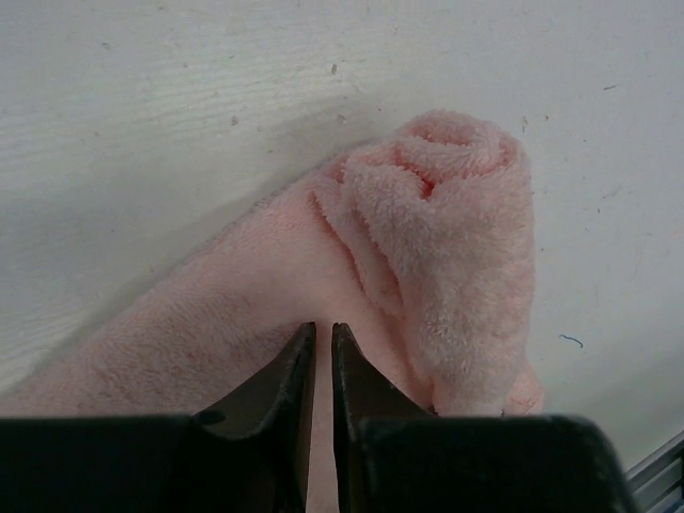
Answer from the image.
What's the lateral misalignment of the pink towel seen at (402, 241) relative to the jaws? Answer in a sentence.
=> Centering the tool tip on the pink towel seen at (402, 241) calls for a sideways translation of 0.025 m right.
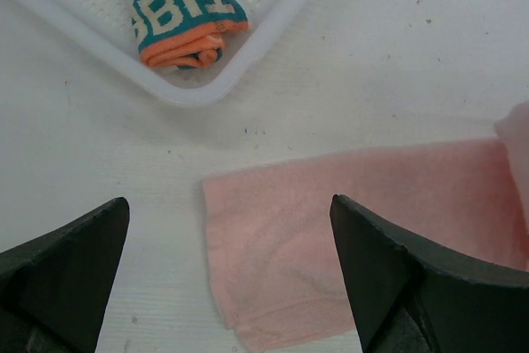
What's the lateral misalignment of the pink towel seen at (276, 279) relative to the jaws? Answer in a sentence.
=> Centering the tool tip on the pink towel seen at (276, 279) calls for a sideways translation of 0.033 m right.
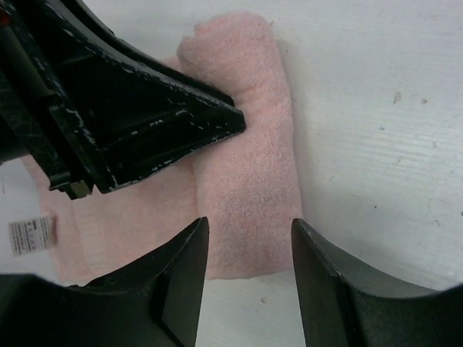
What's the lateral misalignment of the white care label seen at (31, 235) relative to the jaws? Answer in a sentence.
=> Centering the tool tip on the white care label seen at (31, 235) calls for a sideways translation of 0.207 m left.
